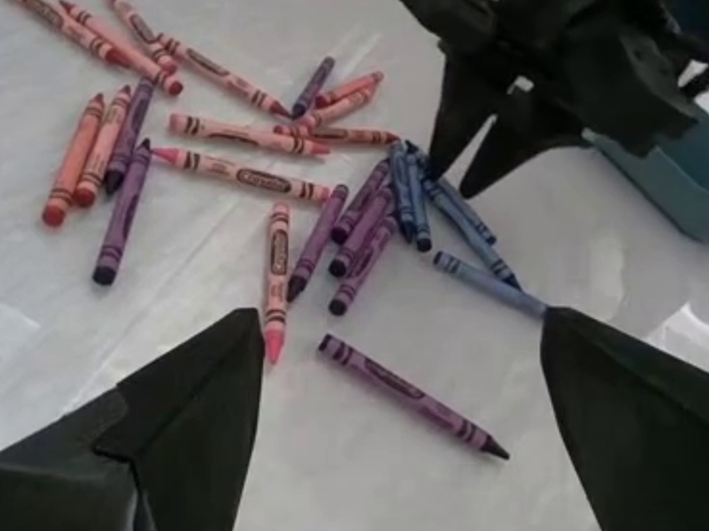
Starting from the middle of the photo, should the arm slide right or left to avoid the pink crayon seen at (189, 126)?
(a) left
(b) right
b
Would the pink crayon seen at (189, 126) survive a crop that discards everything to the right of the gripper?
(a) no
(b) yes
b
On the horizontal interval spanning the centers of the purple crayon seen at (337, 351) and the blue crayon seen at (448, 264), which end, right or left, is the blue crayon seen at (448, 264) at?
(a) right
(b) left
a
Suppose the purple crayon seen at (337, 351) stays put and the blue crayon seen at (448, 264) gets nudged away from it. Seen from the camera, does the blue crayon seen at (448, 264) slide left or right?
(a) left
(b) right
b
